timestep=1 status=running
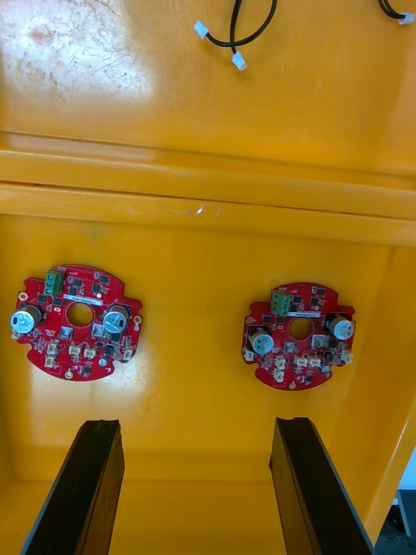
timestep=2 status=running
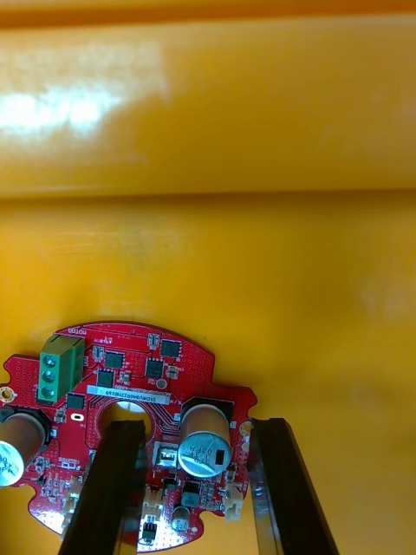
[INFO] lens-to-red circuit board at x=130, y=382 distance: 11.6 centimetres
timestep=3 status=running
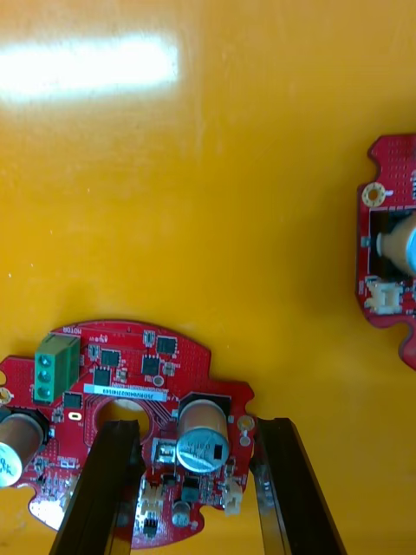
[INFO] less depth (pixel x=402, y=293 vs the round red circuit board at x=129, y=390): pixel x=402, y=293
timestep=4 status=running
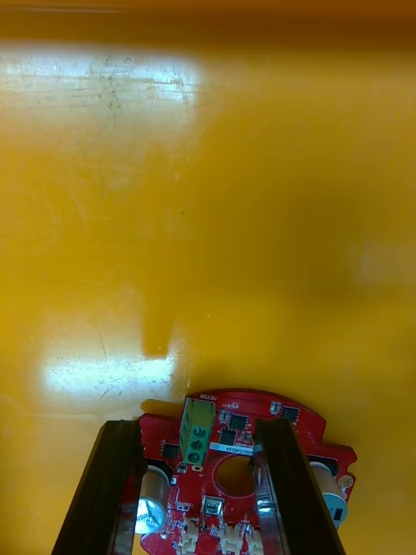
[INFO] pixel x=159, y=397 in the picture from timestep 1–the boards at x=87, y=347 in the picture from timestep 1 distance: 8.1 centimetres
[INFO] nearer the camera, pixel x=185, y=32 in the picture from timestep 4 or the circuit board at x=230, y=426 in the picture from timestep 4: pixel x=185, y=32 in the picture from timestep 4
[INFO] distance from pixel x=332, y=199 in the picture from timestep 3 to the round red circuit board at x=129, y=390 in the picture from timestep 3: 9.0 centimetres
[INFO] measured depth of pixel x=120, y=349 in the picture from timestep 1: 26.0 centimetres
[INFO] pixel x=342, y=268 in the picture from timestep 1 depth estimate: 26.1 centimetres
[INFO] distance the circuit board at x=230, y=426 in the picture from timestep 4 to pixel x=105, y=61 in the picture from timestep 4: 12.4 centimetres
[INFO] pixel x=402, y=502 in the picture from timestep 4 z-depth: 14.5 centimetres
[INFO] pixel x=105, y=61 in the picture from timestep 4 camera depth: 8.7 centimetres
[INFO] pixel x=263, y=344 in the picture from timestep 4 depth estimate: 11.7 centimetres
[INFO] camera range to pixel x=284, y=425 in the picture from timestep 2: 9.8 centimetres
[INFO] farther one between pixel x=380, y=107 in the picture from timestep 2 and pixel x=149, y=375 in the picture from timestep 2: pixel x=149, y=375 in the picture from timestep 2
